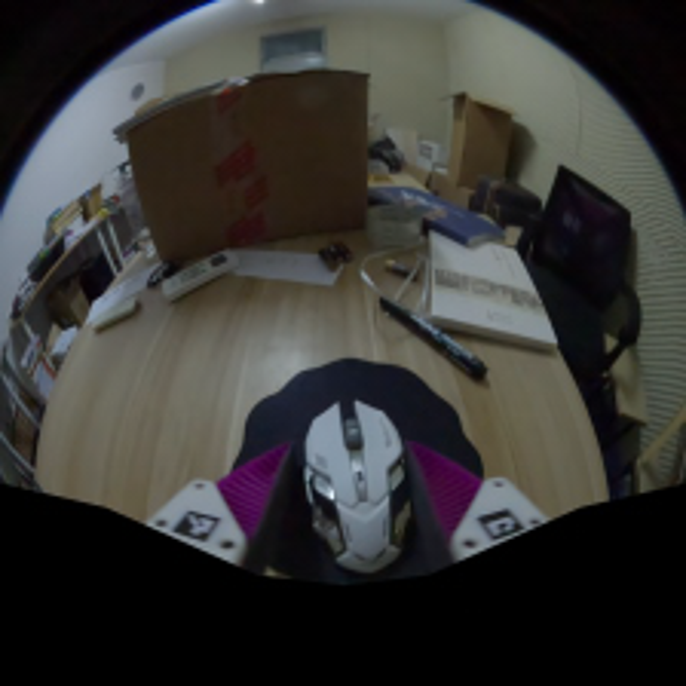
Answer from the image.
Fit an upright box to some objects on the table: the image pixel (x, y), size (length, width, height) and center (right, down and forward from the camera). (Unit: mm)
1. black marker pen: [430, 332], [139, 16, 16], [92, -6, 270] mm

